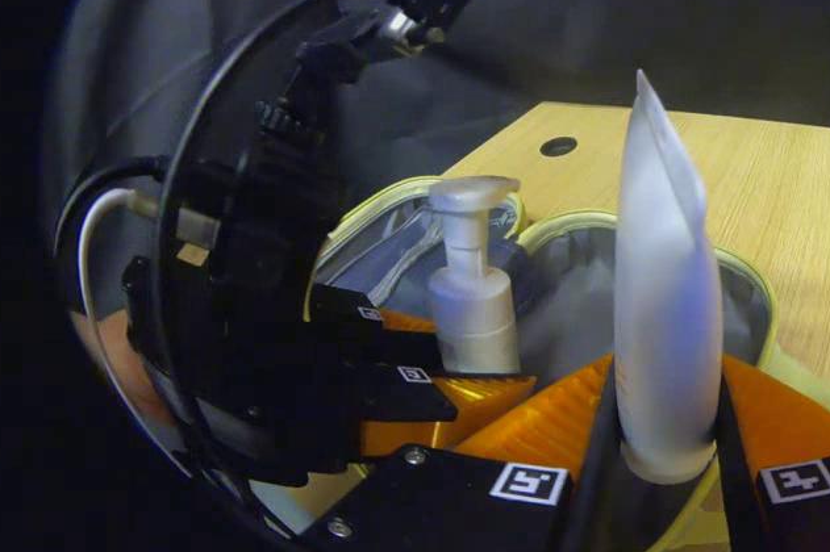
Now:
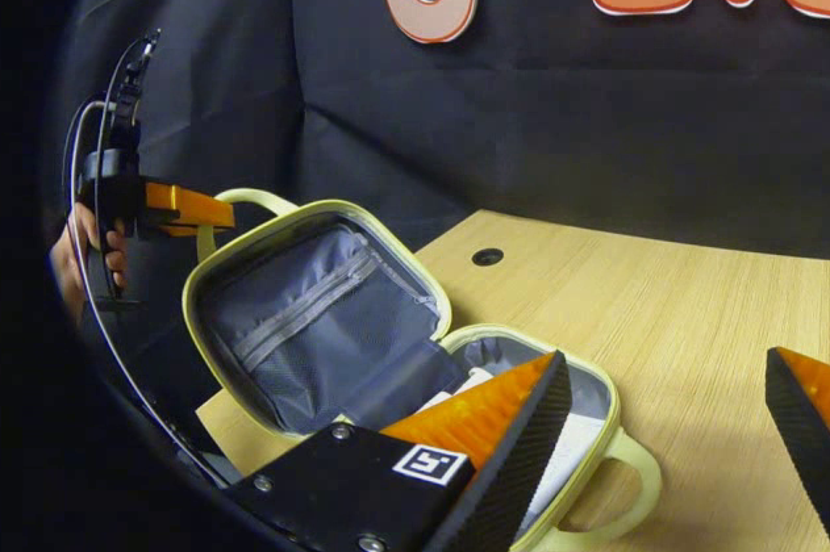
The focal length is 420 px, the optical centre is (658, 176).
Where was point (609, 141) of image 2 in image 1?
[710, 1]
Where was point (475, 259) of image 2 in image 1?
[544, 150]
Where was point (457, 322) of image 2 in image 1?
[534, 217]
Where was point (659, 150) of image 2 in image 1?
[770, 10]
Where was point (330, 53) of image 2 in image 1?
out of view
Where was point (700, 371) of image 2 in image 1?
out of view
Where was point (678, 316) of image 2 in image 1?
[800, 200]
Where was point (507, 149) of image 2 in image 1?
[581, 23]
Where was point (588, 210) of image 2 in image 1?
[677, 91]
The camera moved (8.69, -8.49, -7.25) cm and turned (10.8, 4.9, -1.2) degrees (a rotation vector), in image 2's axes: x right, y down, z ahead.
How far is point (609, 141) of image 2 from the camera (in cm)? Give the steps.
Match in image 1: (710, 1)
Lens distortion: too large to triangulate
Depth ≈ 54.6 cm
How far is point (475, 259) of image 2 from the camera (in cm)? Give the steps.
Match in image 1: (544, 150)
Lens distortion: too large to triangulate
Depth ≈ 61.3 cm
